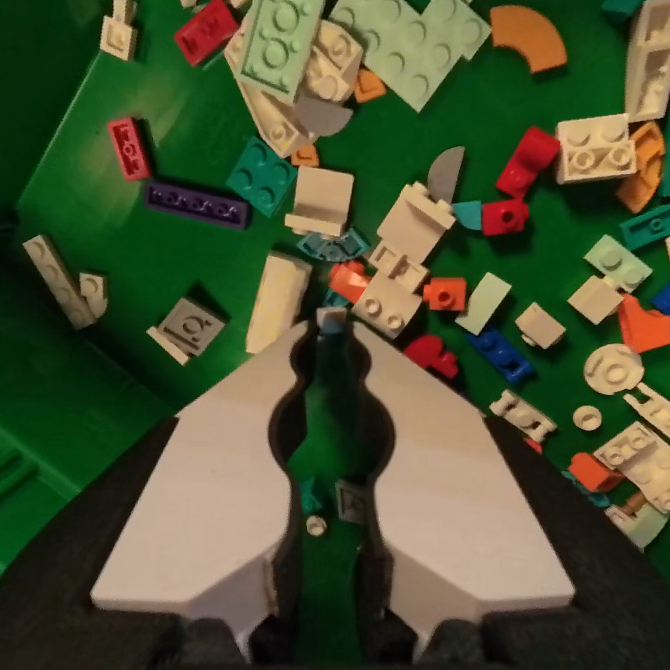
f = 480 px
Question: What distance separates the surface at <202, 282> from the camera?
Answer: 16.0 centimetres

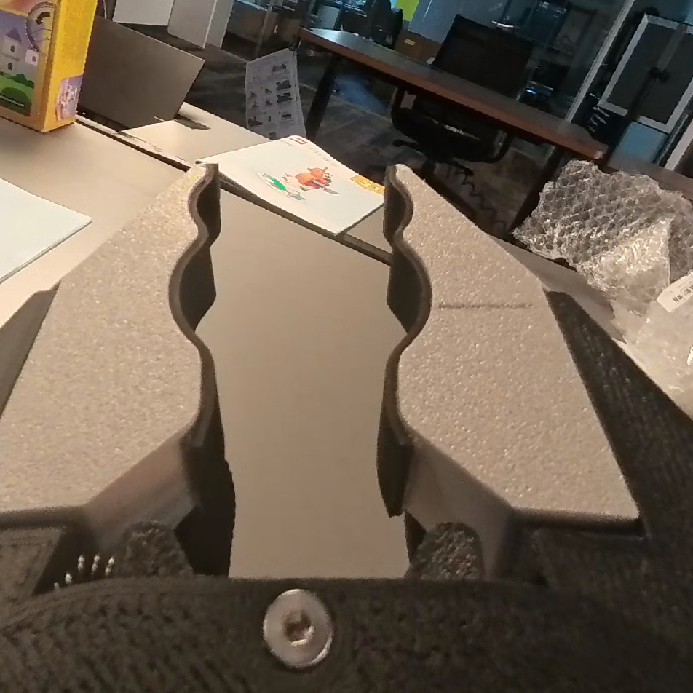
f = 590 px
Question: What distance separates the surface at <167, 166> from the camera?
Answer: 41.6 centimetres

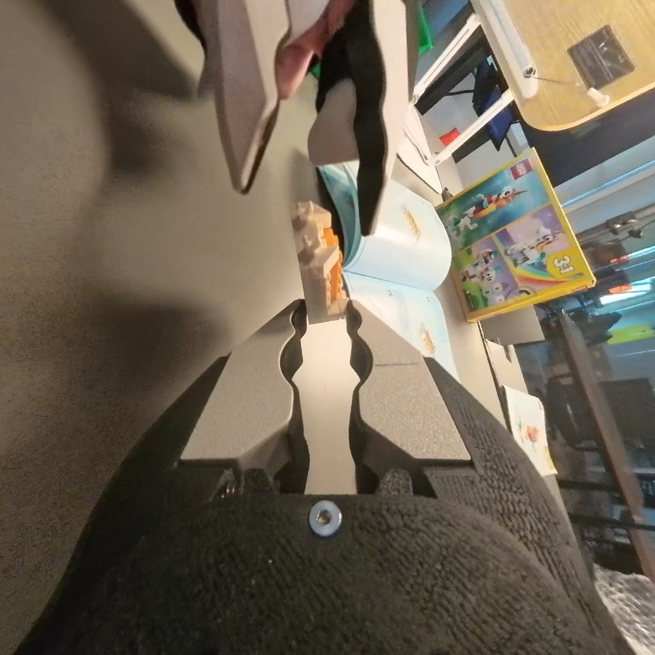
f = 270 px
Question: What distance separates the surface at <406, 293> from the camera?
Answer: 29.2 centimetres

